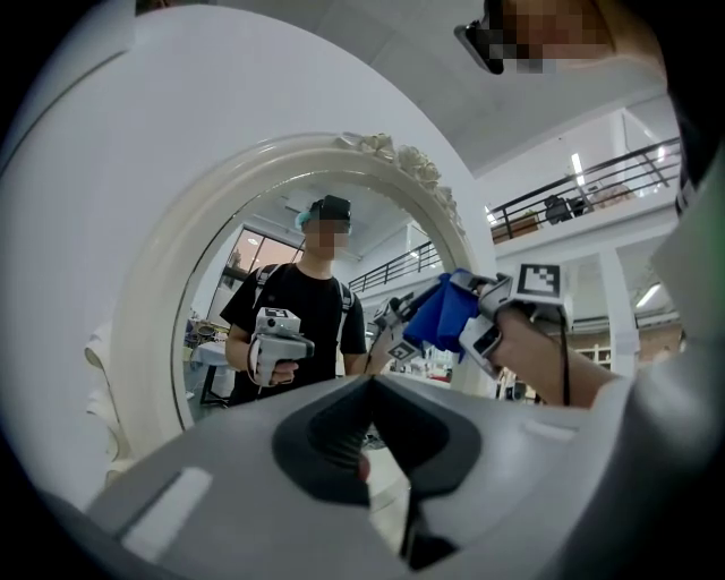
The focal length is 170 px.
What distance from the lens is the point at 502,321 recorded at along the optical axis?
0.178m

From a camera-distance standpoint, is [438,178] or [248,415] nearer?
[248,415]

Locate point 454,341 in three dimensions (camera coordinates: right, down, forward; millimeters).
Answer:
(136, 79, 241)

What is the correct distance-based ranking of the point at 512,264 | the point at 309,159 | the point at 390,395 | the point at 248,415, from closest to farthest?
1. the point at 248,415
2. the point at 390,395
3. the point at 309,159
4. the point at 512,264

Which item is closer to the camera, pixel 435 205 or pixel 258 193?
pixel 258 193

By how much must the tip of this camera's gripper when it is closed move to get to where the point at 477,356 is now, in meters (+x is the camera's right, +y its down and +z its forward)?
(0.127, 0.027, 0.070)

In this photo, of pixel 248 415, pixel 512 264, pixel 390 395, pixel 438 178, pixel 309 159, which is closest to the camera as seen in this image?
pixel 248 415

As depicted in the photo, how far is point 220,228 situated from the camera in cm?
13.8

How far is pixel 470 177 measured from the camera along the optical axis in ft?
2.086

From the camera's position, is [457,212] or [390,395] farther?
[457,212]

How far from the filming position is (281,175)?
0.542 feet

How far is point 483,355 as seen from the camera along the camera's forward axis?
7.00 inches

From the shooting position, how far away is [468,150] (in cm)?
264.9

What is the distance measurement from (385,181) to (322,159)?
127 millimetres

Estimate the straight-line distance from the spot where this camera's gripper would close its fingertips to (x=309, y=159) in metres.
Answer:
0.242

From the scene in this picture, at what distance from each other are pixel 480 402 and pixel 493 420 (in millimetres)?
16

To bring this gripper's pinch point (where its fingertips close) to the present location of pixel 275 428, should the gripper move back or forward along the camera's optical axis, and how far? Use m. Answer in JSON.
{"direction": "back", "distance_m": 0.064}

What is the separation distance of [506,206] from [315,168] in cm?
346.3

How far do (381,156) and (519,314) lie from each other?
30.0 centimetres

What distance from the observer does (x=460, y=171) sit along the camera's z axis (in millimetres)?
556

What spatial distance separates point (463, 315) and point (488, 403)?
21.1 cm

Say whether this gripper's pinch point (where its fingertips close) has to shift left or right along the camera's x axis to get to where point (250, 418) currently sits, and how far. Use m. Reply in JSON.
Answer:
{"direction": "left", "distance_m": 0.054}

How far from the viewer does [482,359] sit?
0.177 metres

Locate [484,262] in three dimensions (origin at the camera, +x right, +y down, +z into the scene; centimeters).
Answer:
(36.2, -8.7, 46.4)

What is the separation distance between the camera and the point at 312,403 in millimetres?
67

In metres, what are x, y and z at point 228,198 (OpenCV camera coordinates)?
(-0.133, -0.088, 0.126)

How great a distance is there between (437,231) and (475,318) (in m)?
0.197
